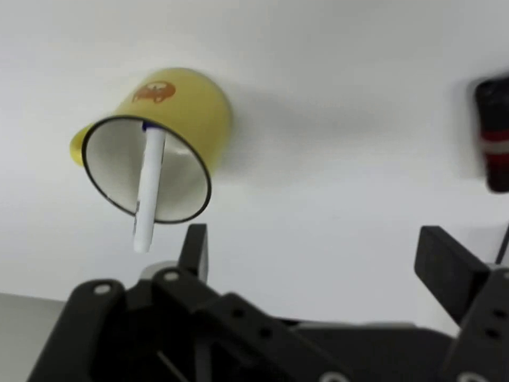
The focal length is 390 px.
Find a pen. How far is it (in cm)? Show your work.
Pixel: (149, 182)
Edge pixels: (142, 252), (156, 128)
Size in pixels = √((156 − 142)² + (252 − 128)²) = 125 px
Real size ≈ 8.5 cm
Distance from the camera = focal length × real size / size in pixels = 390 × 8.5 / 125 = 26.5 cm
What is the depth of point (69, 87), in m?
0.346
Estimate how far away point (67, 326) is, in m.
0.094
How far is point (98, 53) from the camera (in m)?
0.317
